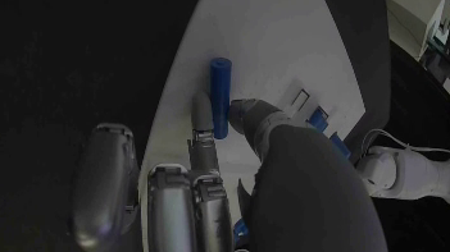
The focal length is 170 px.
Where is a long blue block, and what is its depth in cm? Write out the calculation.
Pixel: (219, 79)
Edges: (220, 58), (220, 138)
Span in the image = 138 - 58 = 80 px
Actual span ≈ 5.8 cm
Distance = focal length × actual span / span in the image = 170 × 5.8 / 80 = 12.3 cm
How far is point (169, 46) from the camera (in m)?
0.100
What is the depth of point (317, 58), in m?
0.162
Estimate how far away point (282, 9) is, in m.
0.114
